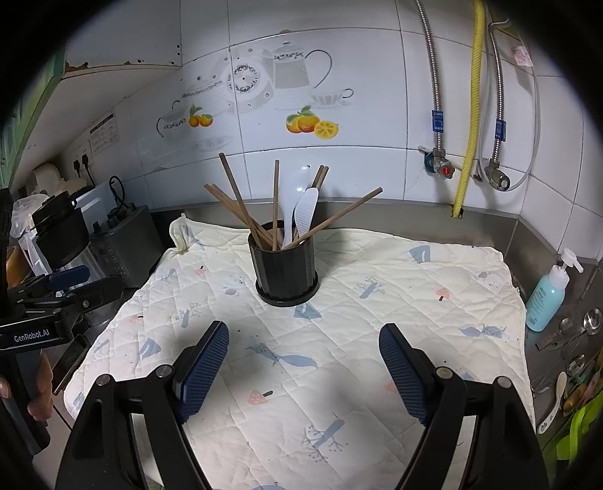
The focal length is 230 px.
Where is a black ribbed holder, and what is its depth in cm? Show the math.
Pixel: (287, 278)
Endpoints: (255, 272), (314, 263)
Size in pixels = √((314 − 255)² + (272 − 263)²) = 60 px
Real size ≈ 9.5 cm
Distance = focal length × real size ÷ size in pixels = 230 × 9.5 ÷ 60 = 36.4 cm
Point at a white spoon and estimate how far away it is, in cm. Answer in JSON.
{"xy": [294, 182], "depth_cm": 38.5}
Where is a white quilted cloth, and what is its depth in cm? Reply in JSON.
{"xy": [334, 424], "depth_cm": 21.6}
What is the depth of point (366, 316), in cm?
34.7
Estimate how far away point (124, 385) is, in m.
0.060
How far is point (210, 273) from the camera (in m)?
0.472
